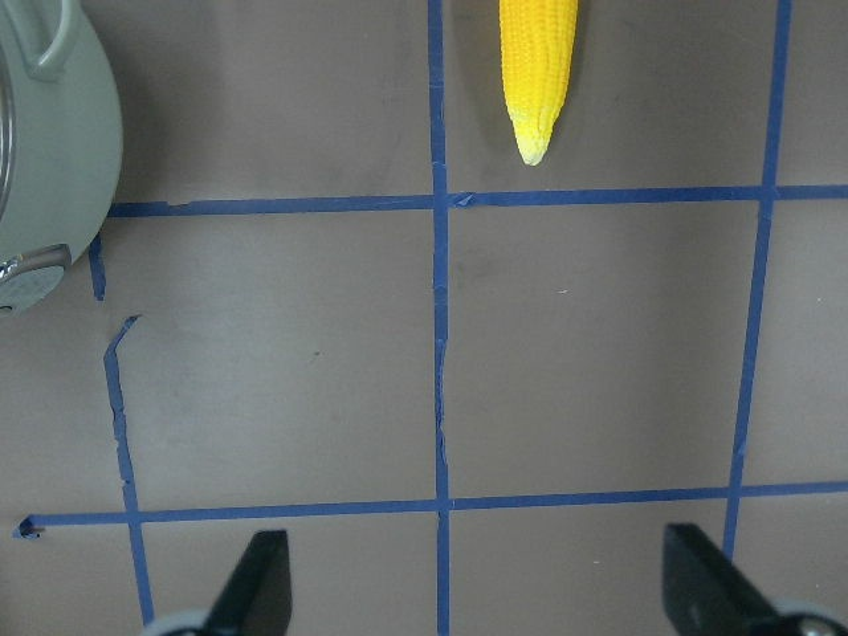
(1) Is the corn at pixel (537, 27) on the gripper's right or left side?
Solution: Right.
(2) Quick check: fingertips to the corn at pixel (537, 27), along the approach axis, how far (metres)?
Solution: About 0.227 m.
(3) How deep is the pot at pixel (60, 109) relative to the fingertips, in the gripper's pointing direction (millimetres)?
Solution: About 173 mm.
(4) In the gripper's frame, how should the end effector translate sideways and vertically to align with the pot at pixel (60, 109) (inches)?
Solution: Left 8.0 in and up 6.0 in.
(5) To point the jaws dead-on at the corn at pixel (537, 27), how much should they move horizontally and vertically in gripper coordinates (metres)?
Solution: Right 0.053 m and up 0.213 m.
